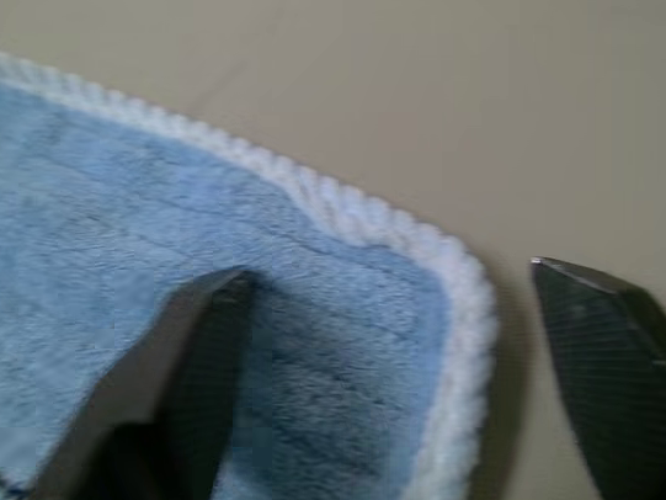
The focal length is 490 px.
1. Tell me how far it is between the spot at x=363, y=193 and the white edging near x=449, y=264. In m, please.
0.026 metres
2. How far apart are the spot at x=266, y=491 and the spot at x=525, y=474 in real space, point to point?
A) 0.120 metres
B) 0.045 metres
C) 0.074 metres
B
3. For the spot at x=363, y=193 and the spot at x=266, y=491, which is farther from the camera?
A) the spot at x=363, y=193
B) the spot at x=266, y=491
A
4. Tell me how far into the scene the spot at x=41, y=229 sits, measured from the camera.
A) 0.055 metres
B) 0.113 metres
B
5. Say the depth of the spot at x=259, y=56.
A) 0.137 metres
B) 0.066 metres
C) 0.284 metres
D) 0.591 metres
A
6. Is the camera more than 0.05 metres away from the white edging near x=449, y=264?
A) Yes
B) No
A
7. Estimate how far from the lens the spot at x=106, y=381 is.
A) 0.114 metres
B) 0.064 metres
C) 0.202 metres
B
